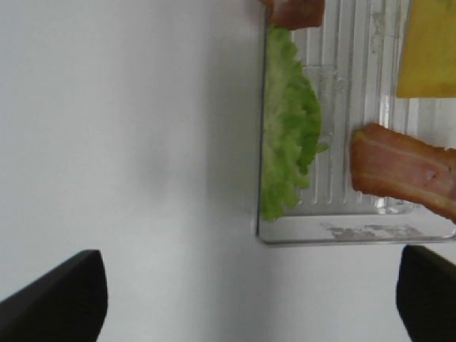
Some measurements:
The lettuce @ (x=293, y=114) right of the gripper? yes
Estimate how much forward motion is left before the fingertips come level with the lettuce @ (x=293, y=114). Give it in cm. Around 9.6 cm to go.
